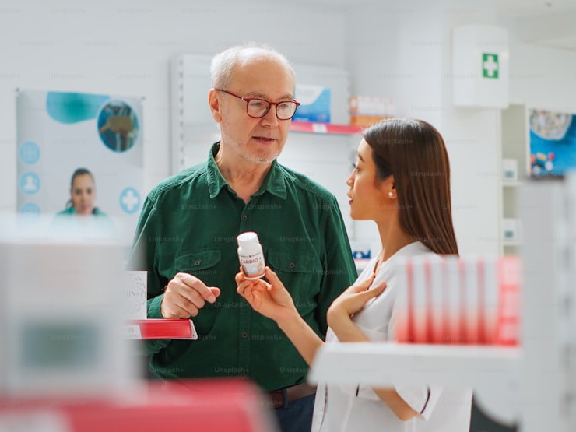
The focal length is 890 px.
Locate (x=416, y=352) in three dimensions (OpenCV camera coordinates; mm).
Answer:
(183, 194, 1268)

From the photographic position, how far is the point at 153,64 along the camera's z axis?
6.23 metres

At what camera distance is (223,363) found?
2591mm

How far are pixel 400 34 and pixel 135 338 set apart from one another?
4.93m

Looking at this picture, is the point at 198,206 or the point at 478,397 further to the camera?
the point at 198,206

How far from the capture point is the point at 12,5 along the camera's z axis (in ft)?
18.8

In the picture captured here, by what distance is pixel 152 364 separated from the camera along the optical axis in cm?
269

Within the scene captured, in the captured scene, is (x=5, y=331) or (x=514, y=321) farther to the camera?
(x=514, y=321)

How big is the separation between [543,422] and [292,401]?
1499mm

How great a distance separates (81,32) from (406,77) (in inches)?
93.4

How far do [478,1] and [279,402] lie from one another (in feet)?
15.3

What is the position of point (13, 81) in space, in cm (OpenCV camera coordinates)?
(-175, -86, 569)

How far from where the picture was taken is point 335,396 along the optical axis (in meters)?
2.06

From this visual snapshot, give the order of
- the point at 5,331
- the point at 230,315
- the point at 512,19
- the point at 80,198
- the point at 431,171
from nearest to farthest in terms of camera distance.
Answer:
the point at 5,331, the point at 431,171, the point at 230,315, the point at 80,198, the point at 512,19

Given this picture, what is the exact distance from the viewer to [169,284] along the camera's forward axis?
94.4 inches

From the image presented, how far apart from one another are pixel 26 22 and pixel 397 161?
14.0 feet

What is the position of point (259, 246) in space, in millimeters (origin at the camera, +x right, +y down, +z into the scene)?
(-67, 72, 2112)

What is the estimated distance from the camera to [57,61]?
584cm

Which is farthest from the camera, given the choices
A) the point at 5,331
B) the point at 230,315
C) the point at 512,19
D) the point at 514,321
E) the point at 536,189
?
the point at 512,19

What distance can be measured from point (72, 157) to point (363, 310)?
4.10 metres

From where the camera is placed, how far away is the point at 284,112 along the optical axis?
2631 mm

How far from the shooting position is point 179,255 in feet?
8.70

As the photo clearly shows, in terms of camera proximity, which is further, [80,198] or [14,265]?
[80,198]
